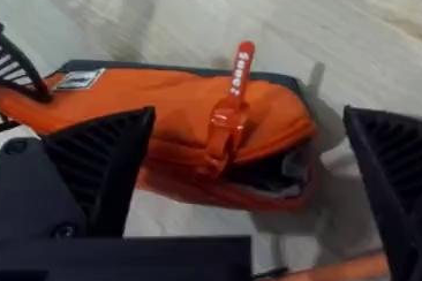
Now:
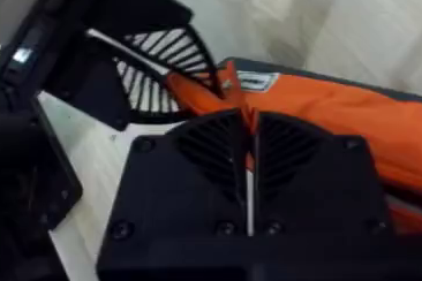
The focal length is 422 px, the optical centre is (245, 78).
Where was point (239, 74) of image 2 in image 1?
[70, 75]
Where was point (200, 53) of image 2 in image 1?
[15, 60]
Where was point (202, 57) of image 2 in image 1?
[18, 63]
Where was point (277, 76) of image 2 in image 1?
[102, 72]
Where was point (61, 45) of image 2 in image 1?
out of view
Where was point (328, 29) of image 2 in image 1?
[155, 21]
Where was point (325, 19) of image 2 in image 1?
[152, 11]
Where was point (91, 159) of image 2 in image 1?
out of view
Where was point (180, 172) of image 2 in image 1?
on the gripper
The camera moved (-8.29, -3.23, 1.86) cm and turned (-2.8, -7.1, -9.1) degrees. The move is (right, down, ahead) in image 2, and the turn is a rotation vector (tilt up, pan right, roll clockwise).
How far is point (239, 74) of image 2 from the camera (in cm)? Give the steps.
Match in image 1: (70, 75)
Lens distortion: small
Without the rotation = (70, 75) rotated by (2.8, 7.1, 9.1) degrees = (132, 32)
Shift in x = 132 - 239 = -107 px
Pixels from centre = 132 - 245 = -113 px
Depth = (focal length * move right - pixels from centre * move ahead) / shift = (422 * (-8.29) - (-113) * 1.86) / (-107) = (-3498.38 - (-210.18)) / (-107) = -3288.2 / (-107) = 30.7 cm
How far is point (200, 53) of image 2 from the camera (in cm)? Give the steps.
Match in image 1: (15, 60)
Lens distortion: small
Without the rotation = (15, 60) rotated by (2.8, 7.1, 9.1) degrees = (85, 11)
Shift in x = 85 - 200 = -115 px
Pixels from centre = 85 - 245 = -160 px
Depth = (focal length * move right - pixels from centre * move ahead) / shift = (422 * (-8.29) - (-160) * 1.86) / (-115) = (-3498.38 - (-297.6)) / (-115) = -3200.78 / (-115) = 27.8 cm
